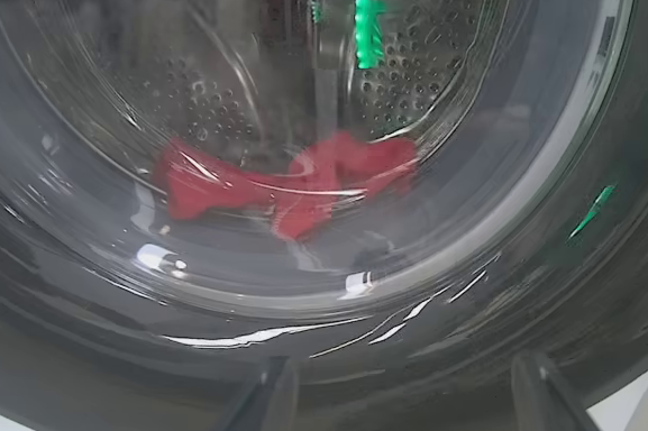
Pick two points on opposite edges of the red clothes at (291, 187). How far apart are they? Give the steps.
Actual span: about 14.3 cm
Edge pixels: (168, 194), (400, 181)
Span in pixels = sqrt((400 - 168)^2 + (194 - 181)^2) = 232 px
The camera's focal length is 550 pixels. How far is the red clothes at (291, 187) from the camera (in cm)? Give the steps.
Distance from the camera = focal length * actual span / span in pixels = 550 * 14.3 / 232 = 33.9 cm
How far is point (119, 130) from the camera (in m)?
0.32
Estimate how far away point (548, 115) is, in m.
0.29
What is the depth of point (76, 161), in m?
0.30
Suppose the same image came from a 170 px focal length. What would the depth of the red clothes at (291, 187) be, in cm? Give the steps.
Distance from the camera = focal length * actual span / span in pixels = 170 * 14.3 / 232 = 10.5 cm
